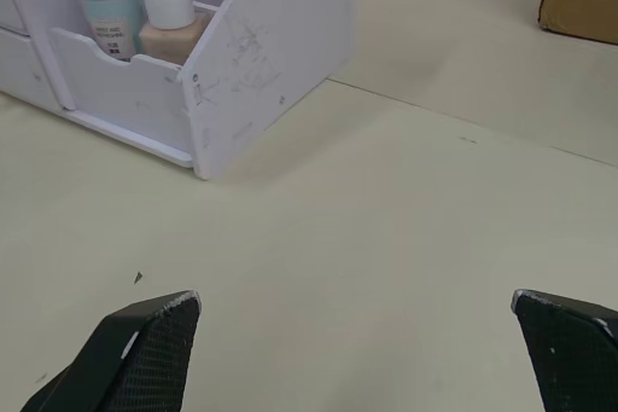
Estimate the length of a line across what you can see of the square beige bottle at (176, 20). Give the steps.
Actual span ≈ 3.1 cm
Opposite edges: (149, 20), (209, 20)
Span in pixels = 209 − 149 = 60 px
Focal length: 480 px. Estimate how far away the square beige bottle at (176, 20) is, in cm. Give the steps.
Distance from the camera = focal length × actual span ÷ span in pixels = 480 × 3.1 ÷ 60 = 24.8 cm
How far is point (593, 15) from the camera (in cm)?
40.0
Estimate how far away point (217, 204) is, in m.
0.269
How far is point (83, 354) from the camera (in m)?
0.067
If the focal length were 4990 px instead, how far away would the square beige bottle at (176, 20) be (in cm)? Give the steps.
Distance from the camera = focal length × actual span ÷ span in pixels = 4990 × 3.1 ÷ 60 = 257.8 cm
